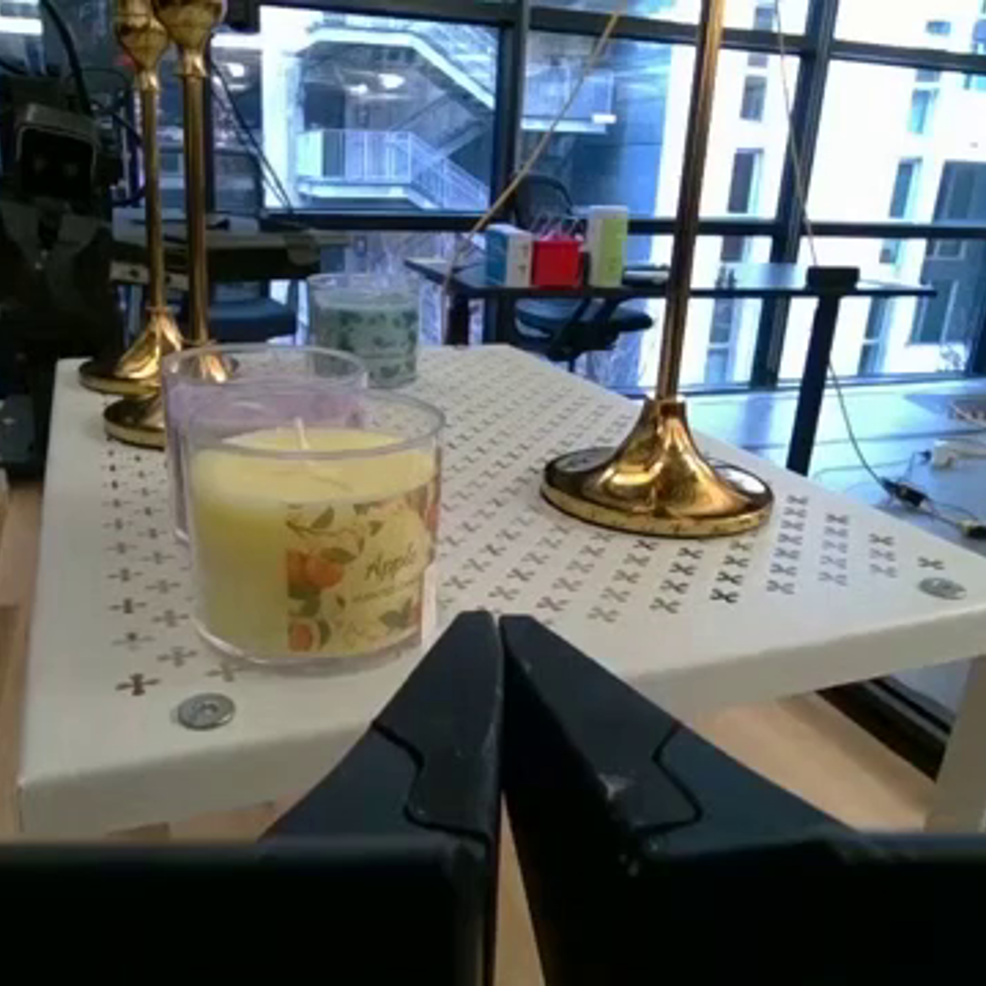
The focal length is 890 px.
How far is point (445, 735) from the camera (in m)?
0.072
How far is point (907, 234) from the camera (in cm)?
468.3
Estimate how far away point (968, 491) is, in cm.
325.7
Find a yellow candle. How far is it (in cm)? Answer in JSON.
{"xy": [313, 532], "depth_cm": 15.6}
